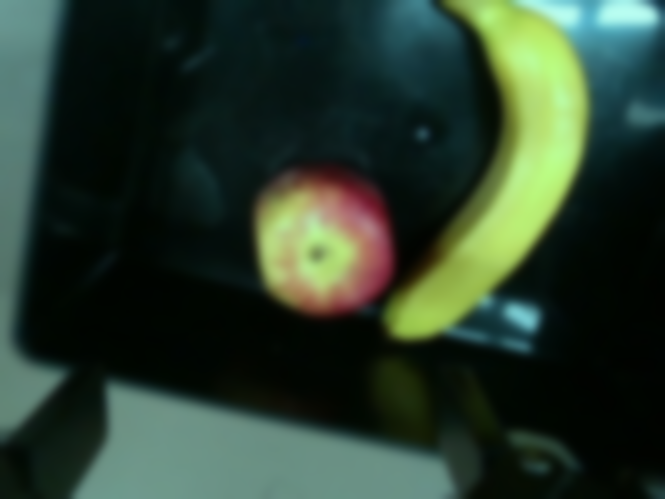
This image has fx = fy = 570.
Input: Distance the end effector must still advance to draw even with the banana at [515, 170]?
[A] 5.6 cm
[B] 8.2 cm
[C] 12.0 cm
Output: [C] 12.0 cm
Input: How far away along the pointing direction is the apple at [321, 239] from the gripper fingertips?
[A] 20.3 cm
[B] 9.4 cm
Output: [B] 9.4 cm
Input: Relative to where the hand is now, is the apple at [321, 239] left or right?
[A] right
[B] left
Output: [A] right
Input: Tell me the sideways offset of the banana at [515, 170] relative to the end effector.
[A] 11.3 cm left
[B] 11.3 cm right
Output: [B] 11.3 cm right
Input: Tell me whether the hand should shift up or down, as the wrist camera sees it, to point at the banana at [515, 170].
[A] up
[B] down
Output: [A] up
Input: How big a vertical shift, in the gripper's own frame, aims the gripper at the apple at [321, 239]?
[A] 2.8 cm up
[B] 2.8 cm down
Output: [A] 2.8 cm up
